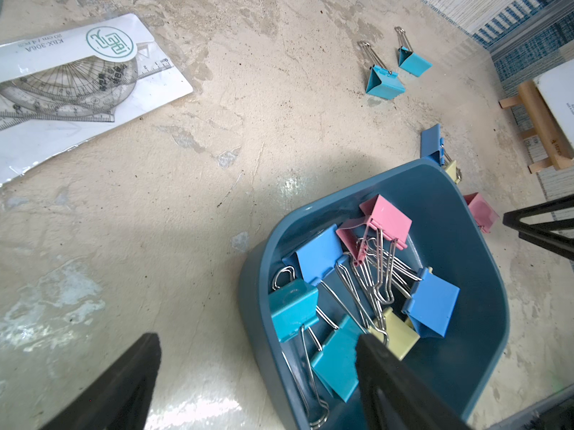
**Question:** Tell me the distance from the viewpoint to the blue clip seen at (428,308). Roughly is fine.
**Answer:** 21 centimeters

**Question:** What's the depth of the dark teal storage box seen at (455,362) in this frame? Roughly is fine.
**Answer:** 20 centimeters

**Question:** What left-right and up-down translation of the end effector aligns it with the dark teal storage box seen at (455,362), leaving depth alone? Roughly is fine.
**Answer:** 16 centimeters right, 11 centimeters down

**Question:** How far must the arm move sideways so the gripper is aligned with the yellow clip seen at (404,336)? Roughly is fine.
**Answer:** 12 centimeters right

**Question:** What direction, left or right, puts the gripper in line with the blue clip seen at (428,308)?
**Answer:** right

**Question:** how far is the yellow clip seen at (404,336) in front of gripper along the direction its pointing
Roughly is fine.
**Answer:** 8 centimeters

